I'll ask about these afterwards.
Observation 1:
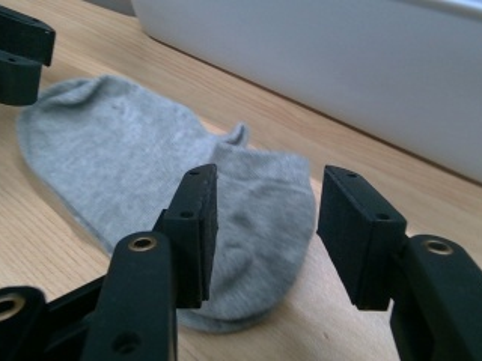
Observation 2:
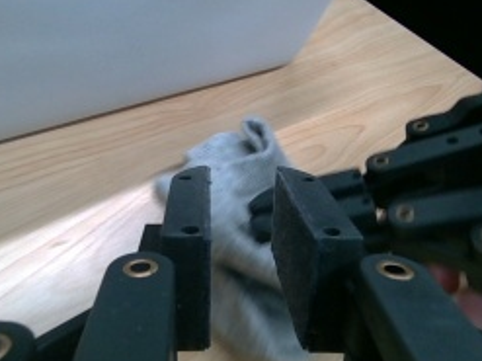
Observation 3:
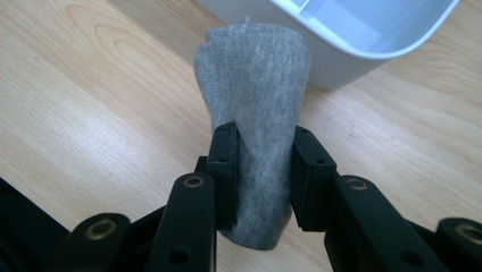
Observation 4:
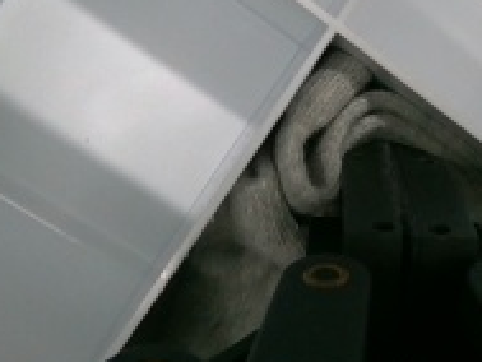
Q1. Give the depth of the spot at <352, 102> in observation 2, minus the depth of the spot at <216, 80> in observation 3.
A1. 21.6 centimeters

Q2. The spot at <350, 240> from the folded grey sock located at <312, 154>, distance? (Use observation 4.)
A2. Around 3.0 centimeters

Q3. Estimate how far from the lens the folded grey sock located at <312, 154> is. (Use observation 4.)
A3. Around 10.4 centimeters

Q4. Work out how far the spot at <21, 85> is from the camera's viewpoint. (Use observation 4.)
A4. Around 13.5 centimeters

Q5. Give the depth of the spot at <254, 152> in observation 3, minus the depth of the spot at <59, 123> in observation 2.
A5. -10.0 centimeters

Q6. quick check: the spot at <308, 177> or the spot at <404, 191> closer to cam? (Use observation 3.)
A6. The spot at <308, 177>

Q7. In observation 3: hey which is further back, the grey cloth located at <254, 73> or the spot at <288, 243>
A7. The spot at <288, 243>

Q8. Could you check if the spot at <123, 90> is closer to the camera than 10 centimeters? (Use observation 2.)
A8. No

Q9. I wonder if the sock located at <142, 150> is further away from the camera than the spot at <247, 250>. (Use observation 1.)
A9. Yes

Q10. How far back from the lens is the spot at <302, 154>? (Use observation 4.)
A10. Around 10.2 centimeters

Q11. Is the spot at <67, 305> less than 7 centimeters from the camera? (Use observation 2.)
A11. No

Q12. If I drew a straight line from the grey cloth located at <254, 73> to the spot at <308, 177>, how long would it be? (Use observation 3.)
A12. Around 3.6 centimeters

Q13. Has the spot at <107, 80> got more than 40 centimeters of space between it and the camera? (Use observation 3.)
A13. No

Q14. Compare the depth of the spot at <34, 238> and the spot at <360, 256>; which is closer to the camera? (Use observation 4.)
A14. The spot at <360, 256>

